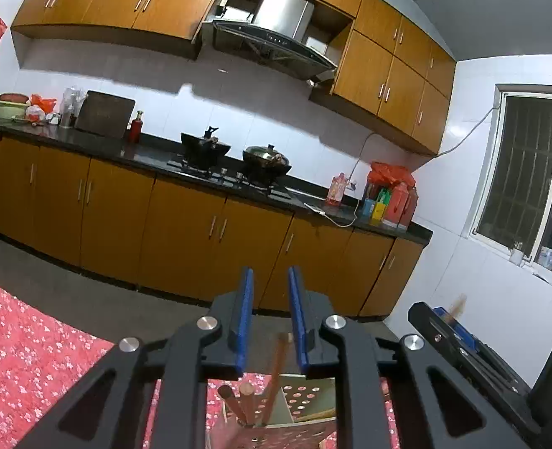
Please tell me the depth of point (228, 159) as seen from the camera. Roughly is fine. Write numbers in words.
one hundred seventy-five centimetres

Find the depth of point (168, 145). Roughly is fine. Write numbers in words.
one hundred sixty-one centimetres

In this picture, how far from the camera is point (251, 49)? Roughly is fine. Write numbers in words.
one hundred thirty-five centimetres

